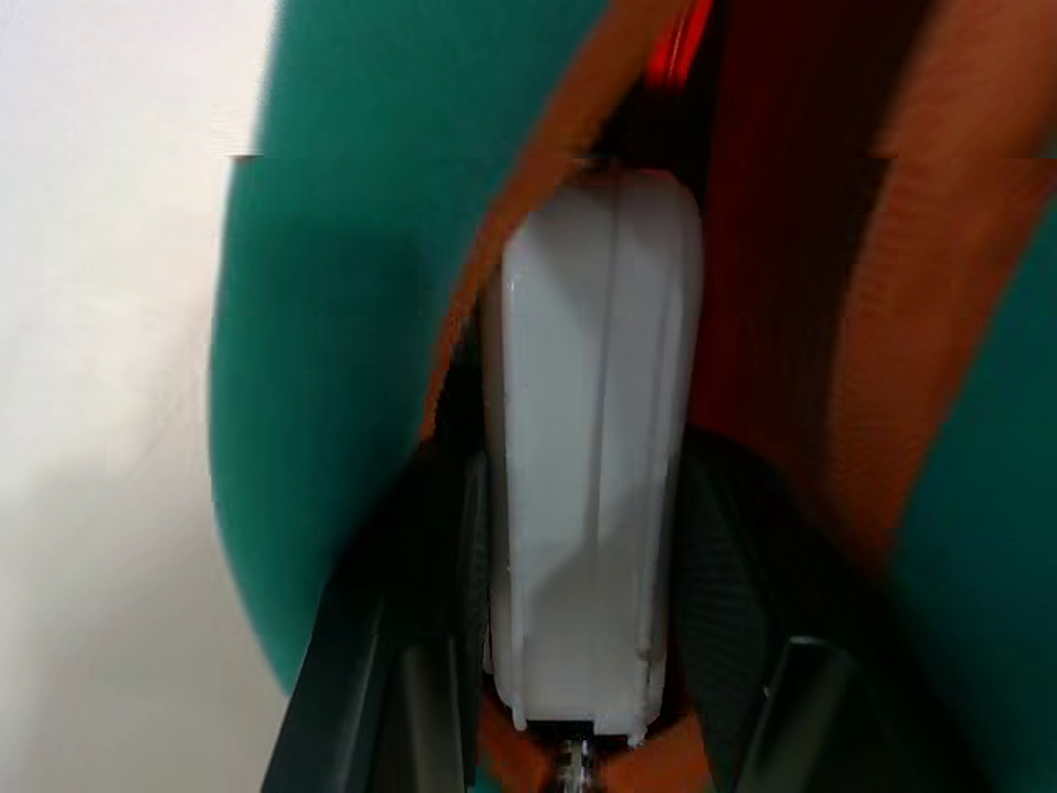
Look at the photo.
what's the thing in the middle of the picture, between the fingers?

It's a white plastic object with rounded corners and a seam running along its length.

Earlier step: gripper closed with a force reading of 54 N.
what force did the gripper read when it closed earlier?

The gripper read 54 N when it closed.

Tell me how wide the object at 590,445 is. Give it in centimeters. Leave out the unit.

2.1

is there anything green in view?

Yes, there is green material on both the left and right sides.

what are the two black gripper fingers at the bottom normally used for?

They are used for grasping and holding objects.

